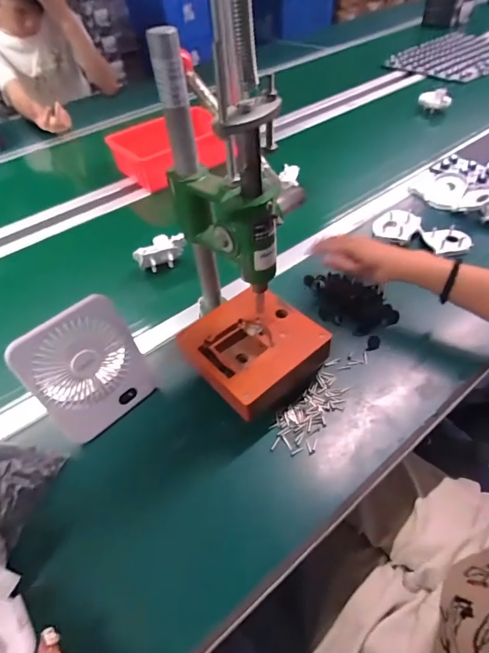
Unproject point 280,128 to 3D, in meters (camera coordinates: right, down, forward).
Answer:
(0.107, -0.582, 1.135)

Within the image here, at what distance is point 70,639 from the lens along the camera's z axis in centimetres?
39.2

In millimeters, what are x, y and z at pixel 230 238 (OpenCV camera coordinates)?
(-14, -92, 403)

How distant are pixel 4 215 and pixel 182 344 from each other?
1.084 metres

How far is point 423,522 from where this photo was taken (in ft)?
1.674

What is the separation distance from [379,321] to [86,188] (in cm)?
115.7

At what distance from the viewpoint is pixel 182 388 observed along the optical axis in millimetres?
570

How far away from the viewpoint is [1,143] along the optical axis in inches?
49.26

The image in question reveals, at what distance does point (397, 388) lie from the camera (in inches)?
20.40

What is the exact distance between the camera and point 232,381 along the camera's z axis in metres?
0.465

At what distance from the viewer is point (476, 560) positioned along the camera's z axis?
1.335 feet

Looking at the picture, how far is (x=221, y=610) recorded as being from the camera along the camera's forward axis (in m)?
0.460

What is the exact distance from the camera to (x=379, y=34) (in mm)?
1730

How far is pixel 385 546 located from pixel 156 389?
390 mm

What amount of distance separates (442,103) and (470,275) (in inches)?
32.32

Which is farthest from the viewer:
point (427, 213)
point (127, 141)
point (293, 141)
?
point (293, 141)

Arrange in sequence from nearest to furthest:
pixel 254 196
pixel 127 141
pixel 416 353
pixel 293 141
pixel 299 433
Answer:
pixel 254 196
pixel 299 433
pixel 416 353
pixel 127 141
pixel 293 141

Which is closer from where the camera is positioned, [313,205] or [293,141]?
[293,141]

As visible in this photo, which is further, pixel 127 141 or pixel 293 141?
pixel 293 141

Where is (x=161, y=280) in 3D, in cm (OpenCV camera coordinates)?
(-15.3, -8.3, 70.6)

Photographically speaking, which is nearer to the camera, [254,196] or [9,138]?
[254,196]

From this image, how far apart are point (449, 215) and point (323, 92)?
1.246 meters

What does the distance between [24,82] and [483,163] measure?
1.542 m
